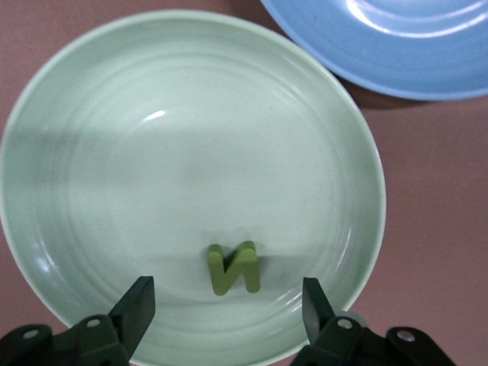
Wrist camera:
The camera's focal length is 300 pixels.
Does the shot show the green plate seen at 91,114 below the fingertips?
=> No.
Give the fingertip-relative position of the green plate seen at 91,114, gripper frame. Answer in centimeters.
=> Left by 7.1 cm, up by 10.0 cm, back by 0.0 cm.
